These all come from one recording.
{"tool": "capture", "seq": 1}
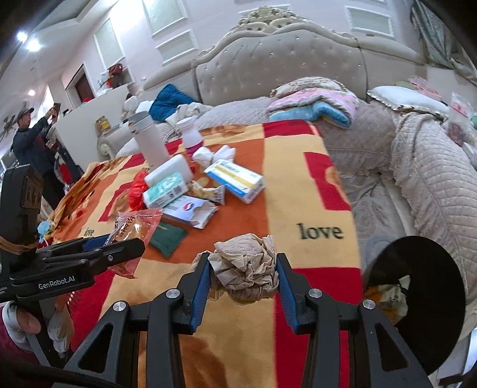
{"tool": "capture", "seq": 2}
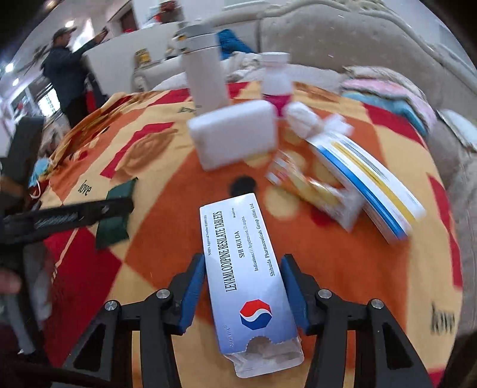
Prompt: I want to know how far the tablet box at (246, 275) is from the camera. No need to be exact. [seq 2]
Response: Approximately 4 inches.

